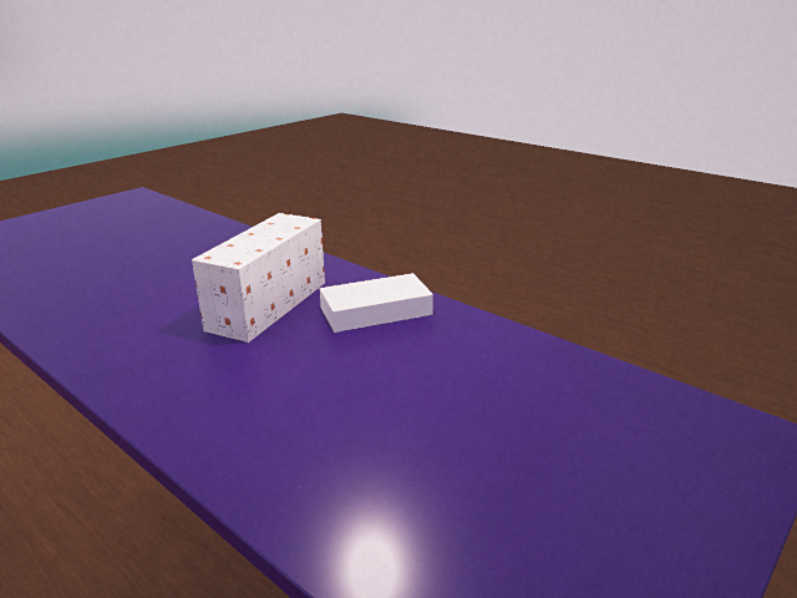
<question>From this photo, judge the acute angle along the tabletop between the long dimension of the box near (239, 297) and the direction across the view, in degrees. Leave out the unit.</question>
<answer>66</answer>
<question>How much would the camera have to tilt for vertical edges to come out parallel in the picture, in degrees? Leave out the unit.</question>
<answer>27</answer>
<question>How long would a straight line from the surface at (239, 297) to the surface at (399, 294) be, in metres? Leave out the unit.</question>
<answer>0.270</answer>
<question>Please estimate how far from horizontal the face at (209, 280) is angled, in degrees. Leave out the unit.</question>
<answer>90</answer>
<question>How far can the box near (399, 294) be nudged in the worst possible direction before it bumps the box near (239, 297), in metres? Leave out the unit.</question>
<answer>0.047</answer>
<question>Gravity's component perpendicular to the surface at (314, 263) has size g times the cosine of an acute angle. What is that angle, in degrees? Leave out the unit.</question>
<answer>90</answer>
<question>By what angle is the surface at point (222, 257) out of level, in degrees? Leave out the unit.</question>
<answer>0</answer>
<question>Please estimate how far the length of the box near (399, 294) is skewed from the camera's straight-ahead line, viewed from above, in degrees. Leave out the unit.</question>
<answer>70</answer>
